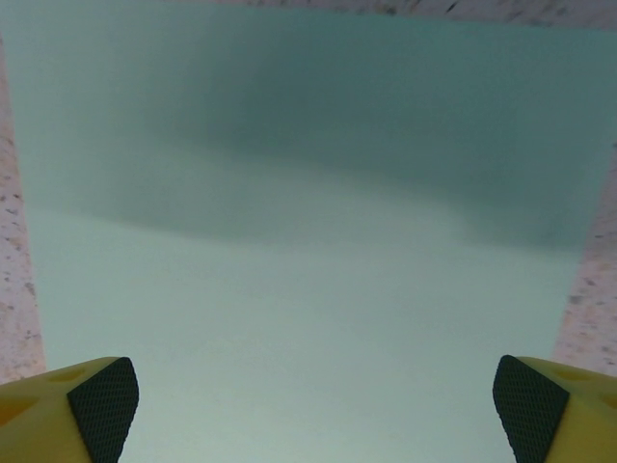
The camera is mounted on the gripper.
What distance is the point at column 129, row 334 from the camera at? Answer: Maybe 14.4 cm.
Let me check the distance from the point at column 232, row 368 to the point at column 380, row 150. Answer: Close to 9.7 cm.
Let me know the depth of the point at column 232, row 368. Answer: Around 14.5 cm.
How far is the point at column 129, row 334 located from the point at column 198, row 379? Answer: approx 3.2 cm
Would you say the point at column 139, row 436 or the point at column 444, row 155 is farther from the camera? Answer: The point at column 139, row 436, I'd say.
Can you tell how far the point at column 329, row 338 is from the camera? Answer: Its depth is about 13.8 cm.
How far is the point at column 198, row 379 from me, looking through this camera? Answer: 14.7 cm, roughly.
